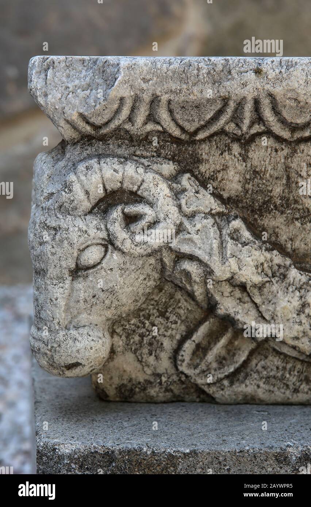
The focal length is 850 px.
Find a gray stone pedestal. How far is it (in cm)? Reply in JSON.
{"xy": [165, 445], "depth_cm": 88.1}
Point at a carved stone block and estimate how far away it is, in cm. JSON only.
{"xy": [173, 226], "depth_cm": 89.7}
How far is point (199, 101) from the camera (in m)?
0.884
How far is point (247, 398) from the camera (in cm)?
97.8
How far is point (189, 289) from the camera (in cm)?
93.3
